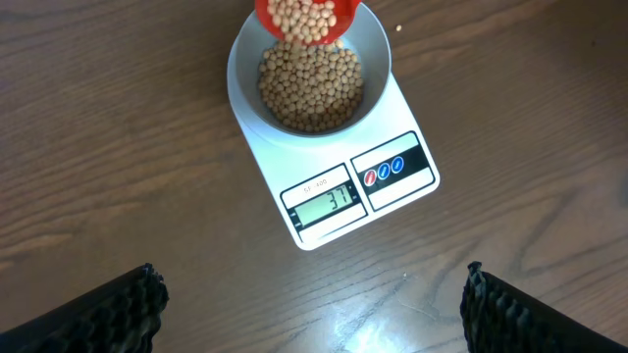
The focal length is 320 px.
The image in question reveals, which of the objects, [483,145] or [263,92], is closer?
[263,92]

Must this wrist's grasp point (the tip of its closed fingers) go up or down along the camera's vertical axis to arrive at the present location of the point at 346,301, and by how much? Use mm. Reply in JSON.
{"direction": "down", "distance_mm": 89}

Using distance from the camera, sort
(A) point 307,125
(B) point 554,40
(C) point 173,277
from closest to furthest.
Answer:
1. (A) point 307,125
2. (C) point 173,277
3. (B) point 554,40

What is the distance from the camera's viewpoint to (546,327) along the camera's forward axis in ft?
0.217

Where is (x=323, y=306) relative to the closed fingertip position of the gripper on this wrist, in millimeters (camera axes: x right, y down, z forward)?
(8, 93, 216)

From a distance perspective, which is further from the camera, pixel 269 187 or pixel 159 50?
pixel 159 50

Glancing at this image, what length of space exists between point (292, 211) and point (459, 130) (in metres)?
0.189

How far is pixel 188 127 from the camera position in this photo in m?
0.319

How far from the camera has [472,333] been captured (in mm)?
95

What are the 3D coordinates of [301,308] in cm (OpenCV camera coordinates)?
(-1.4, 12.9, 31.0)

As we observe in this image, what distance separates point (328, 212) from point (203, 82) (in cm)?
18.2

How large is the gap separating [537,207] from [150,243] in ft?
1.278

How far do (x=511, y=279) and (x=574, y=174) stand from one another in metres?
0.128

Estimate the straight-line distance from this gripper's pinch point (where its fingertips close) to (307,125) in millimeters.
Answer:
195

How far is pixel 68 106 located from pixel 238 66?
0.206m

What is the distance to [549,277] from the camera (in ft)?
1.041

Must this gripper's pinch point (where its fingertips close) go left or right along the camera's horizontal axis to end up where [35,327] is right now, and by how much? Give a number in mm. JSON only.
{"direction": "left", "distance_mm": 53}

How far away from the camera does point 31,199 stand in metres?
0.311

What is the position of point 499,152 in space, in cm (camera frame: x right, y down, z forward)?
(18.8, -2.5, 32.5)

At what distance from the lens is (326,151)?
29.6cm

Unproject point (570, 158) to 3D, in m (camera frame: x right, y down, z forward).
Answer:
(0.263, -0.019, 0.326)

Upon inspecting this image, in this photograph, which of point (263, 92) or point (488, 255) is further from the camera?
point (488, 255)

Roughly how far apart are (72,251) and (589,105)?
54.6 cm

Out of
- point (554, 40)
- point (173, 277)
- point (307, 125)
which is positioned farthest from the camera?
point (554, 40)

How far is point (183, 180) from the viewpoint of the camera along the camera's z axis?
12.43 inches

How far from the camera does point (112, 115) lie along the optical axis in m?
0.319

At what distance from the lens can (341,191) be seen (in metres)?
0.300
